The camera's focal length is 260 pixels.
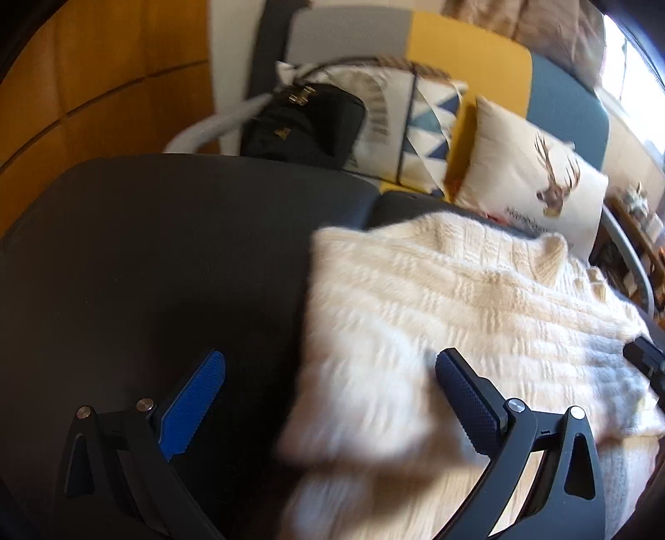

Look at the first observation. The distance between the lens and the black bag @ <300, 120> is 508 mm.
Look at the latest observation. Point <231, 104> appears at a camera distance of 997 mm.
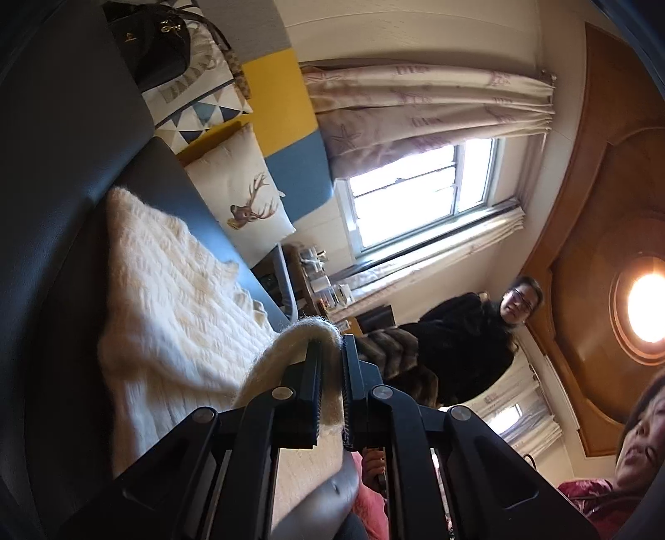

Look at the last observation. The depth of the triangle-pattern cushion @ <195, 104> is 518 mm.
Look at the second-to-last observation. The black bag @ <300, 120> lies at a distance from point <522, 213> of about 600 mm.
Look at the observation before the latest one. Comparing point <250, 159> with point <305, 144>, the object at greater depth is point <305, 144>.
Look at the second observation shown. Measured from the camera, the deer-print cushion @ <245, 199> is 817 mm away.
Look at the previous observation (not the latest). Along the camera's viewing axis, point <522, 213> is 508 mm out.
